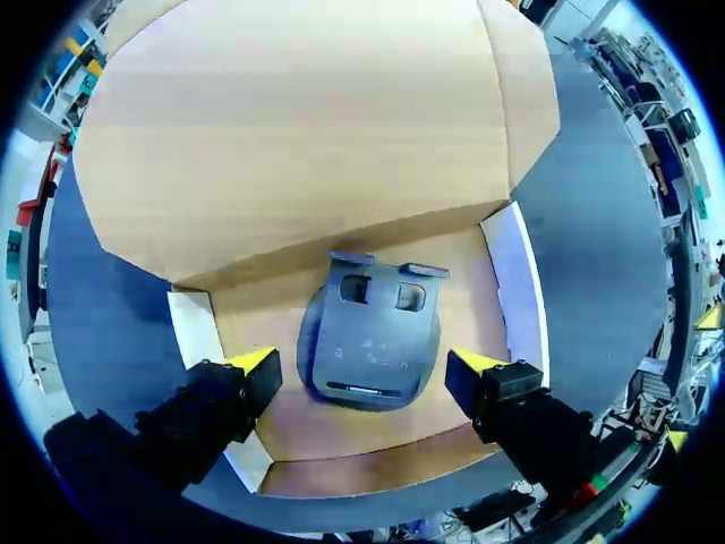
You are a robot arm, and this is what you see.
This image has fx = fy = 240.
- viewer distance to point [381, 324]: 11.6 centimeters.
- depth at point [297, 467]: 12.6 centimeters.
- depth of the phone stand at [368, 341]: 11.5 centimeters.
- point [375, 69] distance from viewpoint: 6.5 centimeters.
- distance the phone stand at [368, 341] to point [317, 116]: 10.2 centimeters.
- depth at point [438, 137]: 8.3 centimeters.
- lens-to-point [339, 196] distance: 9.1 centimeters.
